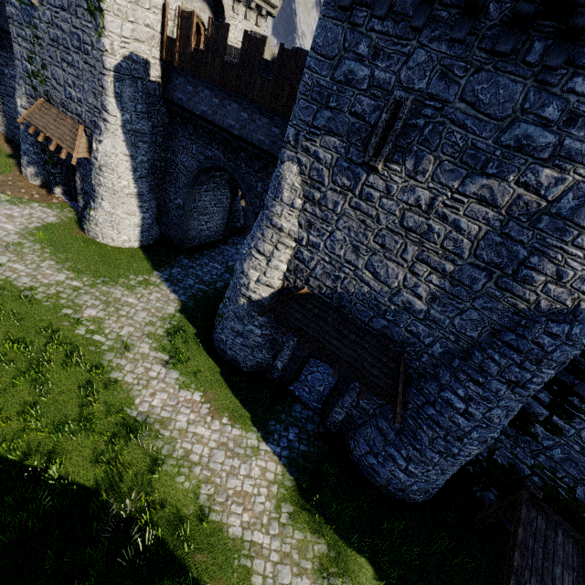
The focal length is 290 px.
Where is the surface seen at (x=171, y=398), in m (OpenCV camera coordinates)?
(-4.83, 4.24, 11.66)

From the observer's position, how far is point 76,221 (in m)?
18.6

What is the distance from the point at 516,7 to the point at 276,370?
13.2 meters

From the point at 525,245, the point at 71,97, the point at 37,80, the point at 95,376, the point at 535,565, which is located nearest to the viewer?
the point at 525,245

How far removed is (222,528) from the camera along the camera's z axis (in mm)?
8945

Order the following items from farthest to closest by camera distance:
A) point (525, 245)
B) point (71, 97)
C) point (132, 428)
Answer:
1. point (71, 97)
2. point (132, 428)
3. point (525, 245)

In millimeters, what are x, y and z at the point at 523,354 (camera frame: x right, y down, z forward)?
(6146, 1643, 7789)

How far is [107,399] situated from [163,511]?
445cm

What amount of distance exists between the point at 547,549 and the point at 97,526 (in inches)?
488

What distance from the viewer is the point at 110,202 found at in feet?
54.5

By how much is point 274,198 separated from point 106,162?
36.1ft

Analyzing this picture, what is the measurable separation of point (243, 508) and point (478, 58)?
45.7ft

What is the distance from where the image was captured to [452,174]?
7531 mm

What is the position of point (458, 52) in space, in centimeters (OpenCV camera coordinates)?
(379, -549, 669)

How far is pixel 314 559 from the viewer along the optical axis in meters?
9.05

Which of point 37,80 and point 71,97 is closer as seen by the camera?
point 71,97

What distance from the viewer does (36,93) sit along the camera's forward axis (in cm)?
1738

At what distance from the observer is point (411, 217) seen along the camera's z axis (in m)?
8.40

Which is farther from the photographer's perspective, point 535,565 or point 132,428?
point 132,428

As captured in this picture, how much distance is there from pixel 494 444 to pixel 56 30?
27.0 metres

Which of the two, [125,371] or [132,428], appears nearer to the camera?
[132,428]

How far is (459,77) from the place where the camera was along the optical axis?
6.82 m

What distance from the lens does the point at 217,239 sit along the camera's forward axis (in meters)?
22.7
